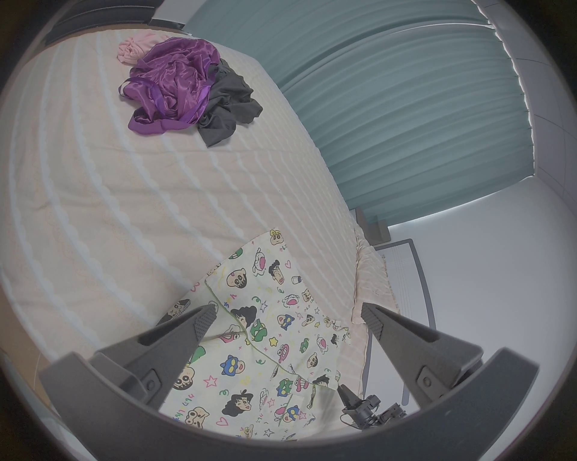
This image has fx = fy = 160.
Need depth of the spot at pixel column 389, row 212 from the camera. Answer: 1.53 m.
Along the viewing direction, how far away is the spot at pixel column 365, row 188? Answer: 1.42 m.
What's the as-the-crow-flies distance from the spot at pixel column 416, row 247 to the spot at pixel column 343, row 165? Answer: 1.02 m.
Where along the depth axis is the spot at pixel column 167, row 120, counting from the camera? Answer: 0.20 m.
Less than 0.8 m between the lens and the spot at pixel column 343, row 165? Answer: No.
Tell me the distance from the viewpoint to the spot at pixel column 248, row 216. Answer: 0.36 m.
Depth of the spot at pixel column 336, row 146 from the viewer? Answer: 1.25 m.
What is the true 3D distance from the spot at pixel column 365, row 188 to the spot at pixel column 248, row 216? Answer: 1.43 m.
